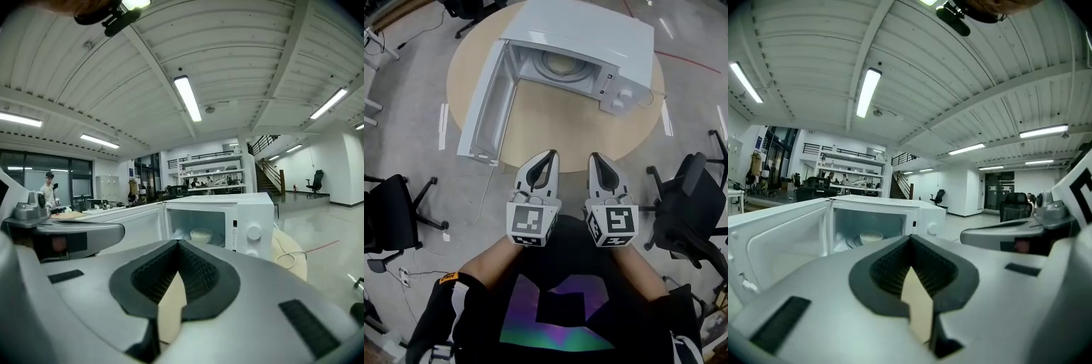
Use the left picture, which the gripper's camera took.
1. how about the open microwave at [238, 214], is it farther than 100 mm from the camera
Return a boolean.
true
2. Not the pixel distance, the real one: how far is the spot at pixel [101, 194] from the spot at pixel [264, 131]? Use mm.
about 6134 mm
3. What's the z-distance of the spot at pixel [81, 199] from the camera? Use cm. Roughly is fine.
about 326 cm
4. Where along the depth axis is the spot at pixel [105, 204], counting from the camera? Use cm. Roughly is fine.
about 204 cm
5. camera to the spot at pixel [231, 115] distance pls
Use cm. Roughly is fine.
about 256 cm
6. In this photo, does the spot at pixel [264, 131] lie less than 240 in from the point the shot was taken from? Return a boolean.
true
